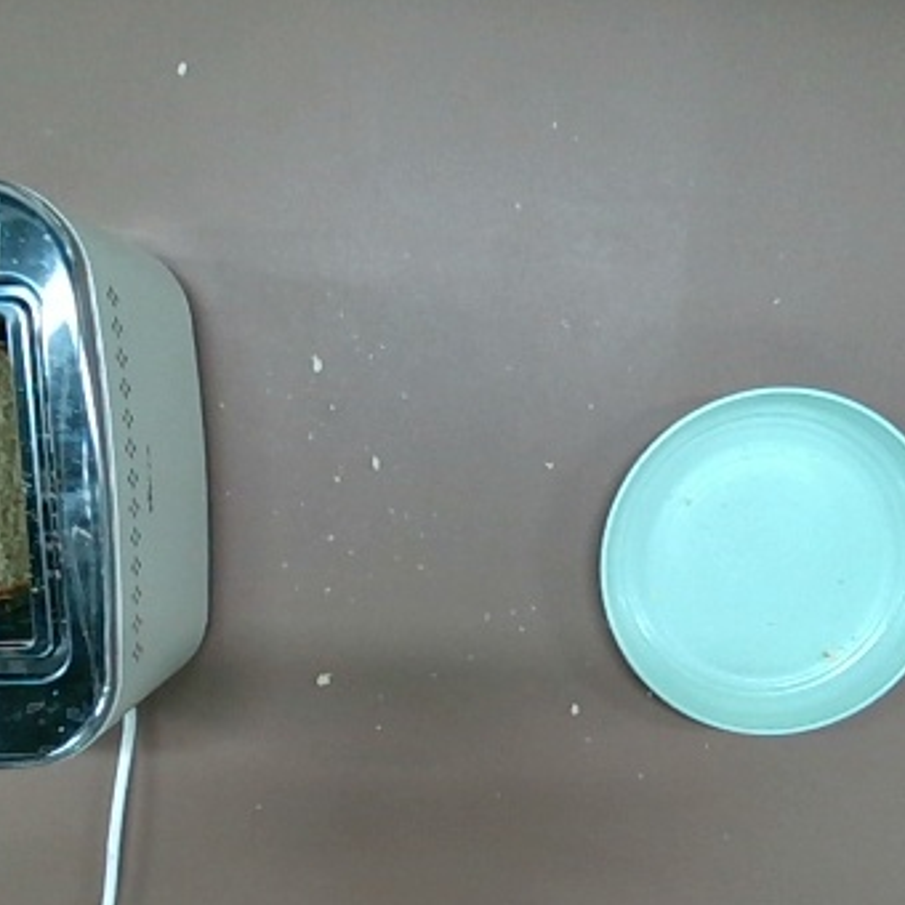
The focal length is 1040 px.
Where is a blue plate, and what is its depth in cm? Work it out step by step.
Pixel: (775, 541)
Edges: (777, 389), (777, 733)
Span in pixels = 733 - 389 = 344 px
Real span: about 19.8 cm
Depth = focal length * real span / span in pixels = 1040 * 19.8 / 344 = 59.9 cm
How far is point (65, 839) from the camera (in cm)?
63.9
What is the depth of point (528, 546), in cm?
60.5
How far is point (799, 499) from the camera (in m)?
0.591
